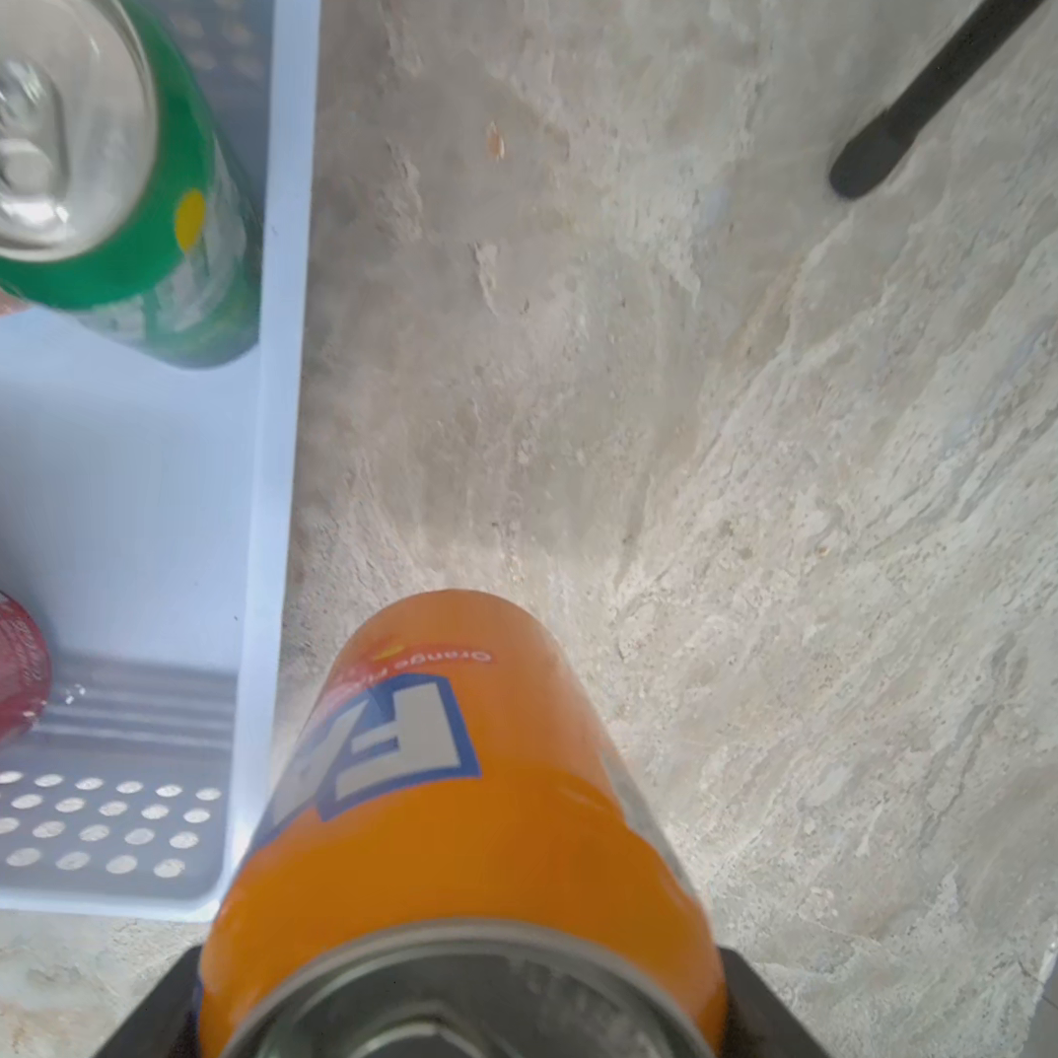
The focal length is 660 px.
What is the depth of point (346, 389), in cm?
25.7
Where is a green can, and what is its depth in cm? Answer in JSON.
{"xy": [40, 107], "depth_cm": 13.4}
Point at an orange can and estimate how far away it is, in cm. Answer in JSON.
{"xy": [460, 950], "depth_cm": 7.3}
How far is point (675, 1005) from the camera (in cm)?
7.4
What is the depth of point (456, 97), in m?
0.243
